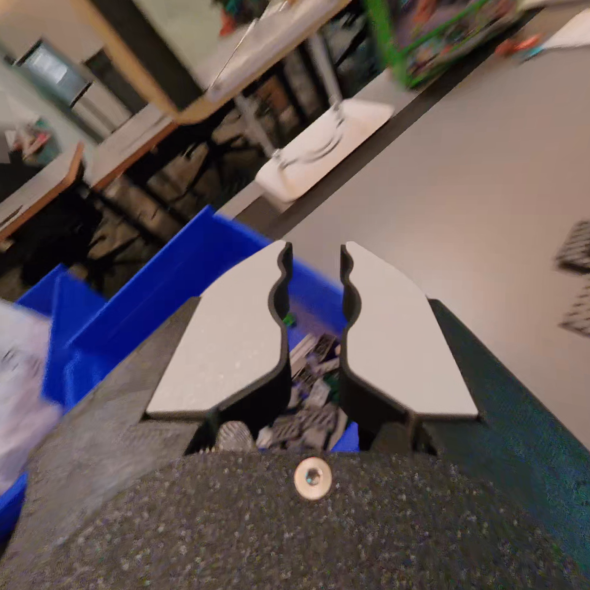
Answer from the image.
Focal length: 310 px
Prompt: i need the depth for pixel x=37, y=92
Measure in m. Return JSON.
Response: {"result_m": 3.479}

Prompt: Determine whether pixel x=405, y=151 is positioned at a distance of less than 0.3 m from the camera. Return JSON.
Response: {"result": false}

